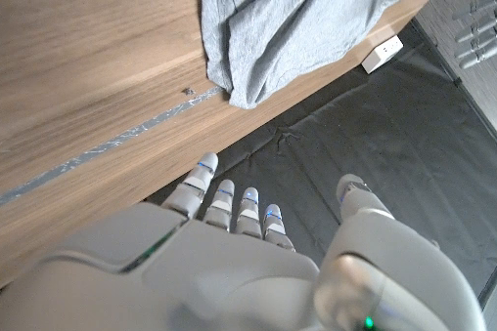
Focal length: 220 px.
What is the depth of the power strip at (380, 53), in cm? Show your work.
True size ≈ 16.6 cm
Opposite edges: (363, 66), (400, 41)
Size in the image = √((400 − 363)² + (66 − 41)²) = 45 px
Depth = focal length × true size / size in the image = 220 × 16.6 / 45 = 81.2 cm
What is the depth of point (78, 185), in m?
0.29
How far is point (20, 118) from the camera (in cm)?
16.4
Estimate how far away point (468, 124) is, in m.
0.86
